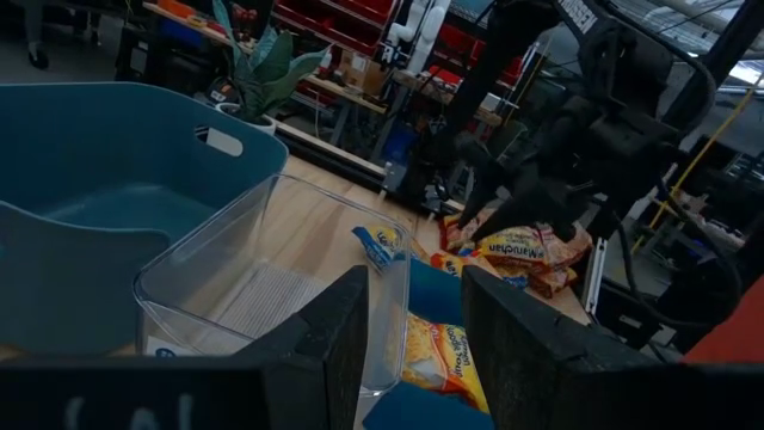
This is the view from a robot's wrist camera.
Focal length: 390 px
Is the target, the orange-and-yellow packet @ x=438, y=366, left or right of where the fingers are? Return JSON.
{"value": "right"}
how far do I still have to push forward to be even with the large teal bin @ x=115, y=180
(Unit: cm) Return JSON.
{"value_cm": 31.6}
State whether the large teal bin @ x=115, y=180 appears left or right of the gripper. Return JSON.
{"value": "left"}
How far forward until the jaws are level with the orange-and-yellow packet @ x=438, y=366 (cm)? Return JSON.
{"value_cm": 15.1}
